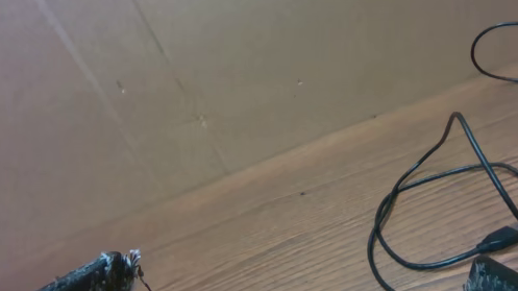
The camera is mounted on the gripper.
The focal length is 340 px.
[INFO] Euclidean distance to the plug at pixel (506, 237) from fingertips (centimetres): 26
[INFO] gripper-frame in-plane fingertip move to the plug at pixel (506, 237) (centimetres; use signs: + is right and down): [17, 12]
